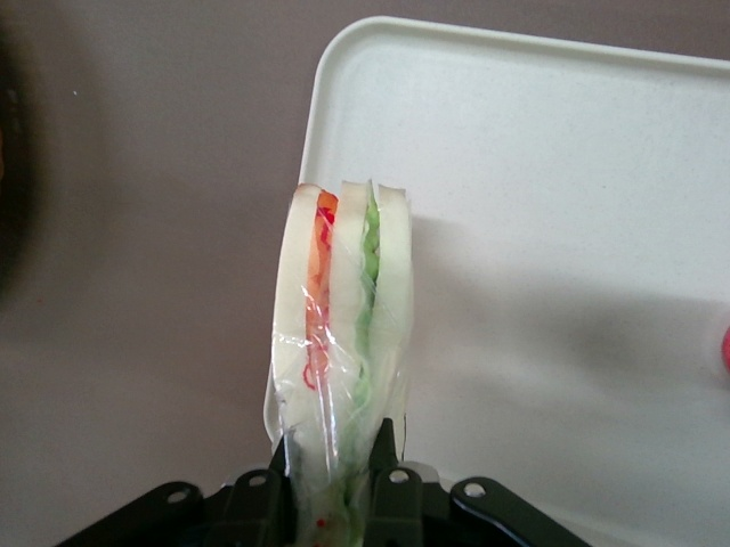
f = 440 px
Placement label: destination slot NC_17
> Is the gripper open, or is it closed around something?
Closed around an item
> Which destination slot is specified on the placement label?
NC_17
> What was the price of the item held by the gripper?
The price cannot be determined from the photo.
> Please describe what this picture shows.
A black gripper holds a plastic-wrapped sandwich with red and green fillings over the edge of a white tray on a greyish-brown surface.
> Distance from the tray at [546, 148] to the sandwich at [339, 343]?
15.0 centimeters
